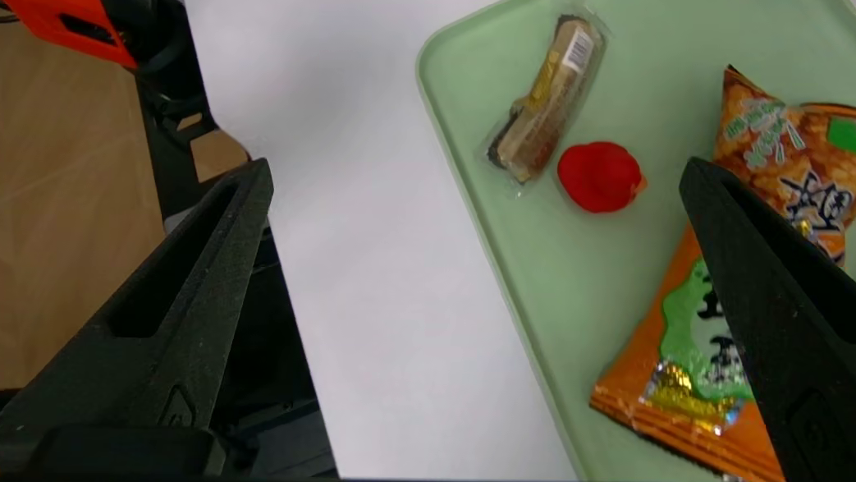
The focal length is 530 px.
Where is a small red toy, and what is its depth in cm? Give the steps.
Location: (601, 176)
Endpoints: (566, 192), (634, 158)
Apparent span = √((634 - 566)² + (192 - 158)²) = 76 px
True span ≈ 4.5 cm
Distance = focal length · true span / apparent span = 530 · 4.5 / 76 = 31.4 cm
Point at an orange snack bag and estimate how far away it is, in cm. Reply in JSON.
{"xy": [816, 154], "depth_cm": 26.6}
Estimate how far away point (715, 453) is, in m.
0.273
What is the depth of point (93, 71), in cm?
157.0
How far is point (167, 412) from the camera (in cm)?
7.1
